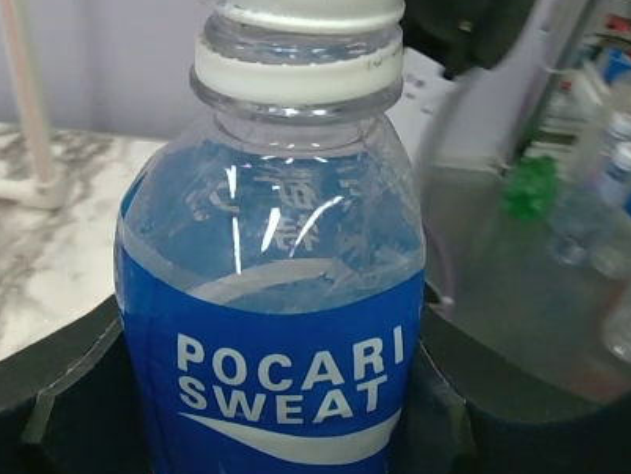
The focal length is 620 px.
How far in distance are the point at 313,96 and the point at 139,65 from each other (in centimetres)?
81.3

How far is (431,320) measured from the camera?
108 mm

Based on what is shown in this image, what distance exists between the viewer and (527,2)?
0.415 metres

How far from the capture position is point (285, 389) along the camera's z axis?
0.300ft

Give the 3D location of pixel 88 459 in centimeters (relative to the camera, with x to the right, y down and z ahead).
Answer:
(-3.1, 3.1, 8.6)

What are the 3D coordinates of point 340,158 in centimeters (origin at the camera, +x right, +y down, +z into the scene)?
(0.4, -1.2, 9.3)

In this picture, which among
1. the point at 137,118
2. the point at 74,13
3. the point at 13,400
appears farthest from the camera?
the point at 137,118

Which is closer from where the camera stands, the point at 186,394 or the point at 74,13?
the point at 186,394

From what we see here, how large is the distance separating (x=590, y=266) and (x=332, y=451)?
2.697 ft

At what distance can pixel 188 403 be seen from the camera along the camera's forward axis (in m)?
0.096

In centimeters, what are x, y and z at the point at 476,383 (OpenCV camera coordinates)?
(2.1, 1.9, 8.1)

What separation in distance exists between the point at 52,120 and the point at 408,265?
2.991ft

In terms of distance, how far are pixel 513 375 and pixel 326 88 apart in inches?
1.84

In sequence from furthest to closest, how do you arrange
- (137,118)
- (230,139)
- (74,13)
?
(137,118), (74,13), (230,139)

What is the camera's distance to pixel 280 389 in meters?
0.092

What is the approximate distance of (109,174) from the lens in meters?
0.806

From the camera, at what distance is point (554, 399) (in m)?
0.073

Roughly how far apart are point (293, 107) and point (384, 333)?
3.6cm

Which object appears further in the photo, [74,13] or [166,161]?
[74,13]

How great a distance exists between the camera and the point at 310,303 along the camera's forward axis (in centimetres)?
8.7

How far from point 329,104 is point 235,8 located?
19 millimetres

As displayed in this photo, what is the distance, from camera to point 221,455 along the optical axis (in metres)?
0.100

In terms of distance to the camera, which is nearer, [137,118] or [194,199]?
[194,199]
